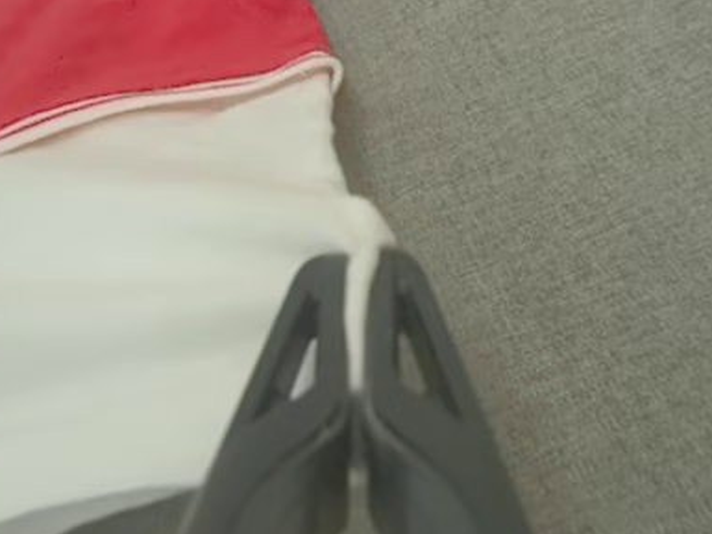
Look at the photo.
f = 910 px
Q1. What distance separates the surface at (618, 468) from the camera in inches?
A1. Seen from the camera, the surface at (618, 468) lies at a depth of 6 inches.

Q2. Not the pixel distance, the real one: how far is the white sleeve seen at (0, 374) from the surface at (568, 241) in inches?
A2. From the white sleeve seen at (0, 374) to the surface at (568, 241) it is 4 inches.

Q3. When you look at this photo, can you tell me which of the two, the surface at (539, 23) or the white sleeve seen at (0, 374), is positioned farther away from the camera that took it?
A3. Depth comparison of the surface at (539, 23) and the white sleeve seen at (0, 374): the farther is the surface at (539, 23).

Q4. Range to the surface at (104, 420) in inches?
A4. The surface at (104, 420) lies at roughly 6 inches from the camera.

